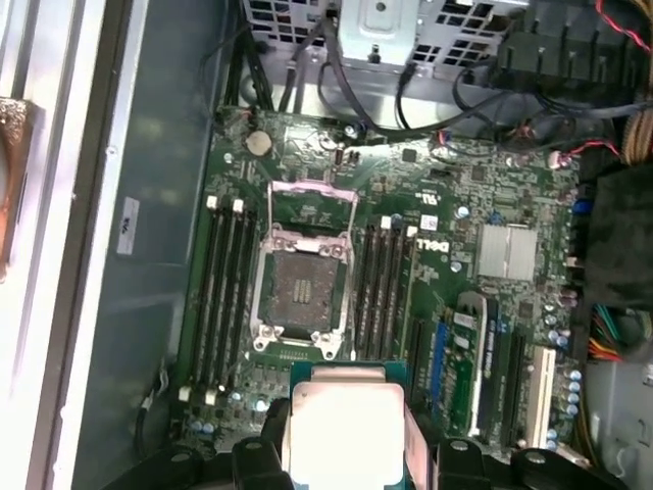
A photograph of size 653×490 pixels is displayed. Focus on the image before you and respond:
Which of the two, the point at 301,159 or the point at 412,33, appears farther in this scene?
the point at 301,159

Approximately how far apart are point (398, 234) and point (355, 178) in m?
0.058

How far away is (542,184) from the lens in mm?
332

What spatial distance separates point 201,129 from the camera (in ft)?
1.017

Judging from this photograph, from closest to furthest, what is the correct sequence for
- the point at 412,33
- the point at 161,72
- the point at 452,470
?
the point at 452,470 → the point at 161,72 → the point at 412,33

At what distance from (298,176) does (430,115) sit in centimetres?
12.6

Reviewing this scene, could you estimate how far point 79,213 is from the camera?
0.570 feet

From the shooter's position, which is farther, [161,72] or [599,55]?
[599,55]

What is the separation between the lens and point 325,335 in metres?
0.320

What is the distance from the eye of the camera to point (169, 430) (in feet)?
1.038

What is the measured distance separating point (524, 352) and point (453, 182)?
15.0 centimetres

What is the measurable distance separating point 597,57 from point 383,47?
0.143m

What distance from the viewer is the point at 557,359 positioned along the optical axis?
321 millimetres

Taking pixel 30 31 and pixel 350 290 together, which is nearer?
pixel 350 290

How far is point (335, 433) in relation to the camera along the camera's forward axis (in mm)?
151

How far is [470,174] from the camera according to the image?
332 millimetres

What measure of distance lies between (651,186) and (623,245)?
41 mm

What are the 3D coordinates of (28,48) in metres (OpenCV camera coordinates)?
(-0.262, -0.178, 0.352)

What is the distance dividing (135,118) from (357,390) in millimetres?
165

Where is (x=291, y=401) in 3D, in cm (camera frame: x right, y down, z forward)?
(-1.3, 5.7, 15.2)

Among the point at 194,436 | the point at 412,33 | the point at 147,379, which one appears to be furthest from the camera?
the point at 194,436

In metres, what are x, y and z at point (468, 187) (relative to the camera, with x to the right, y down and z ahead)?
(0.118, -0.052, 0.331)

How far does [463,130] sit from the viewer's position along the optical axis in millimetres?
344
